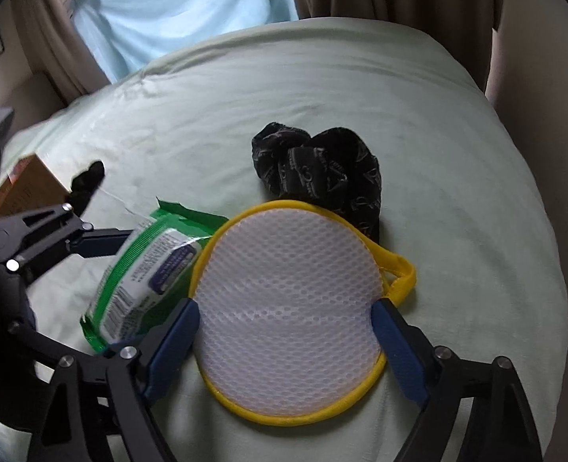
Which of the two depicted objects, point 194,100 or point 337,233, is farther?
point 194,100

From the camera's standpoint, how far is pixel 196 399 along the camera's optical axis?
92 millimetres

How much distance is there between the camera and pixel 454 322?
0.09 m

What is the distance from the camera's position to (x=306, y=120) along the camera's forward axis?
0.661 feet

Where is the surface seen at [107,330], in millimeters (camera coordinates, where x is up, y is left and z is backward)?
(-51, 91, -94)

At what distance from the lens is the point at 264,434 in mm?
79

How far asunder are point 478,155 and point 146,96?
557 mm

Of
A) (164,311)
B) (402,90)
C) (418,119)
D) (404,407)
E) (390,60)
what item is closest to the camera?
(404,407)

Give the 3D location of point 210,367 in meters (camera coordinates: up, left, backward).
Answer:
(-0.060, 0.032, -0.091)

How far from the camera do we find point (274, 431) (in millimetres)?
80

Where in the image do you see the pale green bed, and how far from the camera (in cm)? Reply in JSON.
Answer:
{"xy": [322, 85], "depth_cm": 24.2}

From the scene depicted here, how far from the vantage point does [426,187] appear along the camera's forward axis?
13.6 cm

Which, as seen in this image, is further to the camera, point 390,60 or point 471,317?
point 390,60

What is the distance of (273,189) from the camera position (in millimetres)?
143

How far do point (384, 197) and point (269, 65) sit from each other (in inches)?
12.18

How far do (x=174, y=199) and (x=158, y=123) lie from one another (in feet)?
0.60

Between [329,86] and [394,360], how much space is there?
10.54 inches

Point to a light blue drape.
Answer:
(188, 10)

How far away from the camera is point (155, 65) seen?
502 millimetres
